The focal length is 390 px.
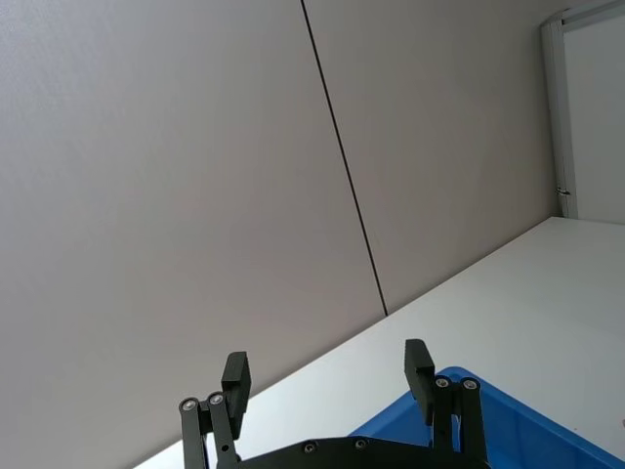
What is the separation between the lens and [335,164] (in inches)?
20.95

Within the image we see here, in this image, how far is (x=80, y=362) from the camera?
0.416 m

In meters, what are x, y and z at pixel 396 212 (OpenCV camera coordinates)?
(0.127, -0.025, 0.592)

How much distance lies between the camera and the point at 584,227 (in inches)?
26.75

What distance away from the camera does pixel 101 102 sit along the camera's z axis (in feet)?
1.305

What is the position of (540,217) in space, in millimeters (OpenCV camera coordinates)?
(441, -22, 744)

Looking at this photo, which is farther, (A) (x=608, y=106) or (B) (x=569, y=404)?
(A) (x=608, y=106)

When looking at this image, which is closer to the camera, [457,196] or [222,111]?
[222,111]

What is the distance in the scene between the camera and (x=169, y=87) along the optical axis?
0.425m

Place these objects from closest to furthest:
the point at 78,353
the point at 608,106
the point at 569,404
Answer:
1. the point at 569,404
2. the point at 78,353
3. the point at 608,106

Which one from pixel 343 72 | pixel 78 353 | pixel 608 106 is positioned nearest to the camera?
pixel 78 353

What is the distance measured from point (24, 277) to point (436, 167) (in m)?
0.555

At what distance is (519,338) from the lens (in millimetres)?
477

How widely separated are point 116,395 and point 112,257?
0.525 ft

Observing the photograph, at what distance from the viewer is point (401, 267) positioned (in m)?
0.613

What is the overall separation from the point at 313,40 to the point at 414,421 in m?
0.448

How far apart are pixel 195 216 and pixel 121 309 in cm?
13.3

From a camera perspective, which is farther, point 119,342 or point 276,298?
point 276,298

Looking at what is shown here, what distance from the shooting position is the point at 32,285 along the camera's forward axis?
1.277 ft

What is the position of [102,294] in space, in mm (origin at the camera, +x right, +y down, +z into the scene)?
(-233, 72, 420)

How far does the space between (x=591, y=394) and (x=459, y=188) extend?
0.352m

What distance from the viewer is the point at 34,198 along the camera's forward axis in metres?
0.383

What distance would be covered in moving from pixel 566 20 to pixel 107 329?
0.789 meters
